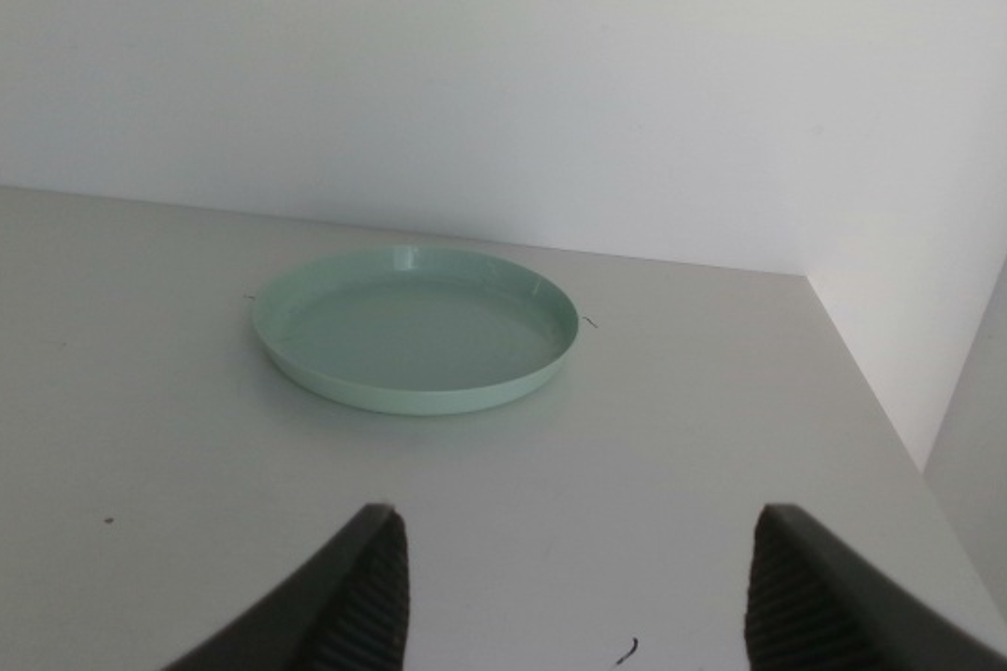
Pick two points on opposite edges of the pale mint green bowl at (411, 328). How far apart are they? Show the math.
Actual size ≈ 17.9 cm
Opposite edges: (256, 330), (577, 330)
Apparent size = 577 - 256 = 321 px
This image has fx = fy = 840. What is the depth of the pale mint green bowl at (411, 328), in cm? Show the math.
Depth = focal length · actual size / apparent size = 840 · 17.9 / 321 = 46.8 cm
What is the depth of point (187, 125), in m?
0.618
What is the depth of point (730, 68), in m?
0.580
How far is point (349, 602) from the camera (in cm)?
8.8
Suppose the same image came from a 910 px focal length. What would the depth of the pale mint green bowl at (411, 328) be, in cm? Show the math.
Depth = focal length · actual size / apparent size = 910 · 17.9 / 321 = 50.7 cm
